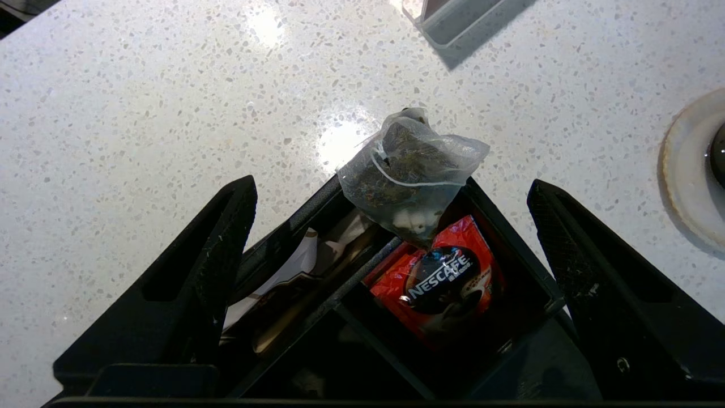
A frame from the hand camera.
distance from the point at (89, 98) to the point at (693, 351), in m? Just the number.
0.340
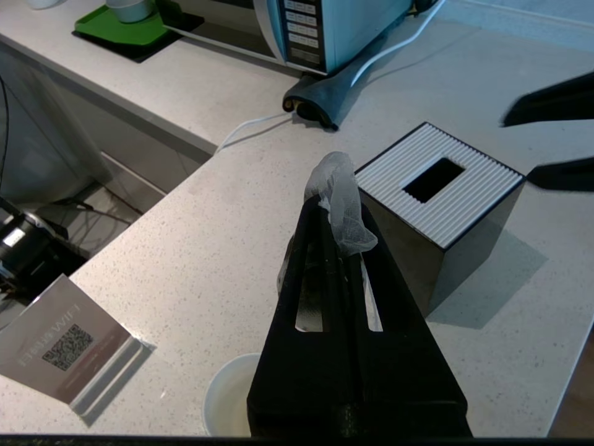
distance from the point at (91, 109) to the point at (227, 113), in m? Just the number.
0.537
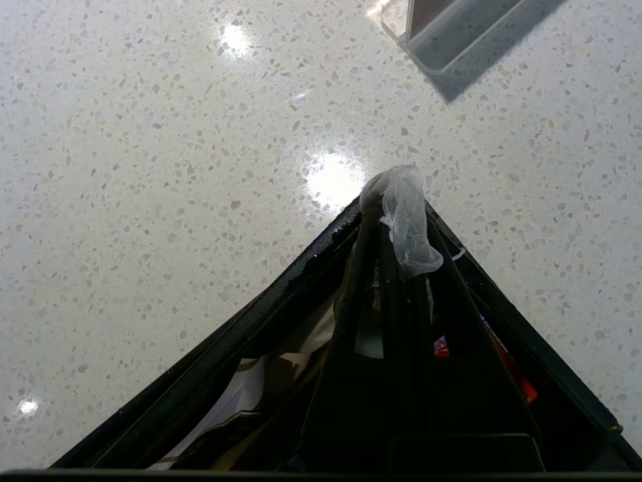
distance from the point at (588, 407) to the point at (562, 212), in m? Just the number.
0.106
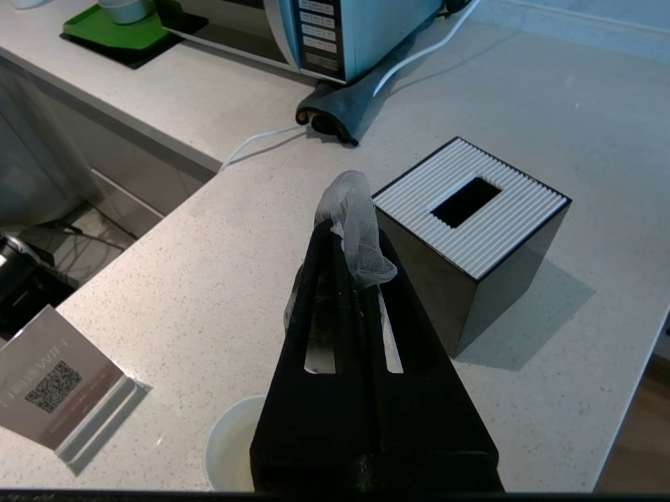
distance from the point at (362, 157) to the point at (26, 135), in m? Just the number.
1.332
